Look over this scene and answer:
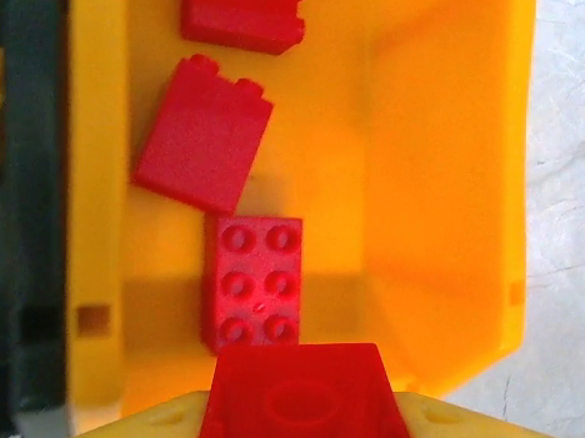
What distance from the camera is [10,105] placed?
9.0cm

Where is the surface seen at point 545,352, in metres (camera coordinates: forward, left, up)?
(0.253, -0.133, -0.070)

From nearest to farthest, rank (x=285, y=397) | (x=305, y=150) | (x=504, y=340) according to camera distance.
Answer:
(x=285, y=397) → (x=504, y=340) → (x=305, y=150)

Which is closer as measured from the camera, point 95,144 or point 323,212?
point 95,144

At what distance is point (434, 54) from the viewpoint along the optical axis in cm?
16.3

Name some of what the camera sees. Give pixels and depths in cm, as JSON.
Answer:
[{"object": "black container", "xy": [31, 245], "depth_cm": 9.2}, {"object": "yellow-orange container", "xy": [444, 170], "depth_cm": 15.8}]

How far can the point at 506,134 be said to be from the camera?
0.136 m

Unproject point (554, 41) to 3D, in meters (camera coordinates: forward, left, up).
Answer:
(0.243, -0.131, 0.088)

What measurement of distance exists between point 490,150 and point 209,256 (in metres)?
0.097

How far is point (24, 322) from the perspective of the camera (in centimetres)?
9.3

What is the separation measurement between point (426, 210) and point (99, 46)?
113mm

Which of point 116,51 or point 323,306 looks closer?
point 116,51

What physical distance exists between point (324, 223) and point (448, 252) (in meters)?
0.057

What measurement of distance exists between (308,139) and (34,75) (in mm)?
116

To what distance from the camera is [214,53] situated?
0.585ft

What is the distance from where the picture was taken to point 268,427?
0.073m

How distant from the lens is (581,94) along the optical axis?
0.828ft

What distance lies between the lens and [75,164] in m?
0.094
